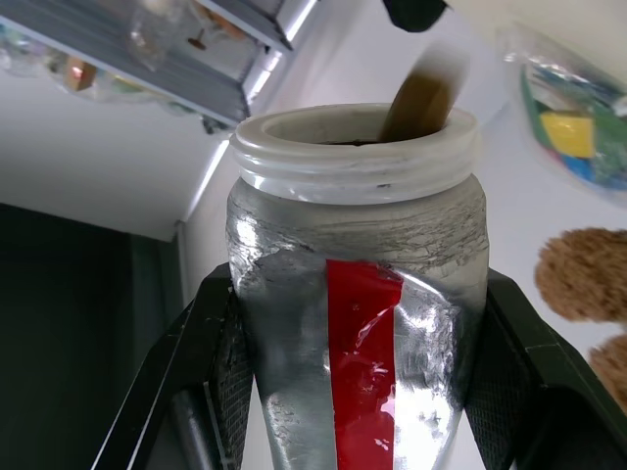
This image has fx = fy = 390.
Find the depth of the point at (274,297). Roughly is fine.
~7 cm

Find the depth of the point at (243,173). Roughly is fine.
~6 cm

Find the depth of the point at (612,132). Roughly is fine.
~22 cm

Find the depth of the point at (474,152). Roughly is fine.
~6 cm

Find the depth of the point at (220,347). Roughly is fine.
~7 cm

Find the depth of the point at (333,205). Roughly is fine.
~6 cm

